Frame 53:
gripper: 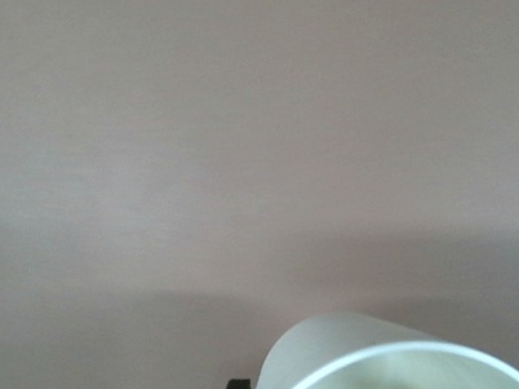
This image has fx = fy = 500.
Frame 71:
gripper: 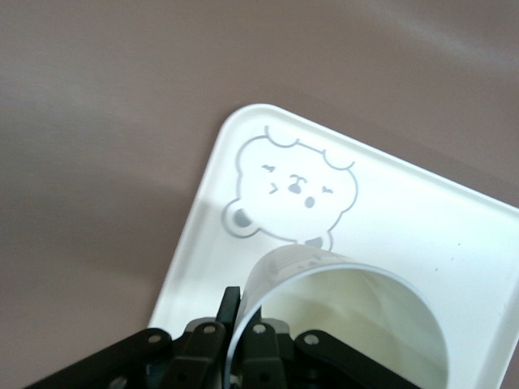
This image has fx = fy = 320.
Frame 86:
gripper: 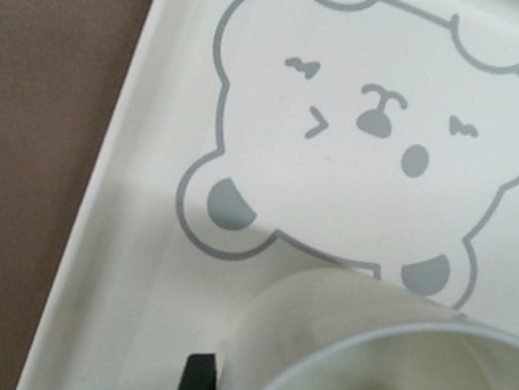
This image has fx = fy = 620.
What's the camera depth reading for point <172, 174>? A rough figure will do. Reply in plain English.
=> In this image, the depth of point <172, 174> is roughly 7 inches.
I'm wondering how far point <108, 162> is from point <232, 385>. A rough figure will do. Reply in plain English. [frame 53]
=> The Euclidean distance from point <232, 385> to point <108, 162> measures 6 inches.
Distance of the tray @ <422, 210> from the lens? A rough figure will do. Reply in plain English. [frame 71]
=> The estimated depth of the tray @ <422, 210> from the camera is 10 inches.
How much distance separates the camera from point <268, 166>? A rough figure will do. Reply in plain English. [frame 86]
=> Looking through the camera, point <268, 166> is about 7 inches away.
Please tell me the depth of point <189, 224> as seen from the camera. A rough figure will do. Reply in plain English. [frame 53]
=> The depth of point <189, 224> is 10 inches.
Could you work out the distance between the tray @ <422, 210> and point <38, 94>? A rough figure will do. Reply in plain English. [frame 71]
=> The distance of the tray @ <422, 210> from point <38, 94> is about 12 inches.
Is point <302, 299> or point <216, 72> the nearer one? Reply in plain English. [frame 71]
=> Of point <216, 72> and point <302, 299>, the one nearer the lens is point <302, 299>.
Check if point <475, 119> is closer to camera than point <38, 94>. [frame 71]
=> No.
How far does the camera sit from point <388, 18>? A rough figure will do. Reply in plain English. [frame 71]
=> The depth at point <388, 18> is 10 inches.
